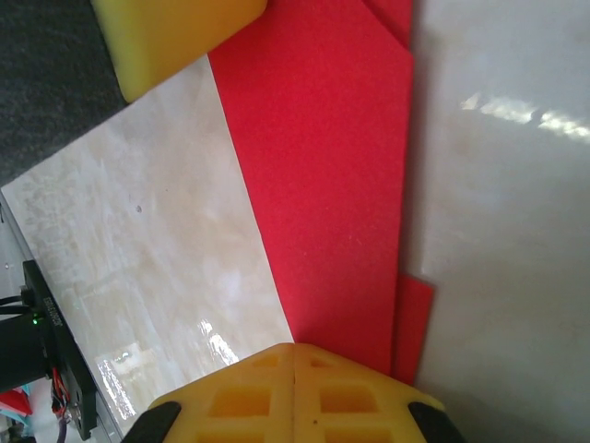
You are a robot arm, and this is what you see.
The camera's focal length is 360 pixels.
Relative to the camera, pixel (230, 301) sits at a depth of 115mm.
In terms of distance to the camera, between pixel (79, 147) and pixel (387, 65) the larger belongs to pixel (79, 147).
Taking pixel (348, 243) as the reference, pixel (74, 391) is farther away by 214mm.
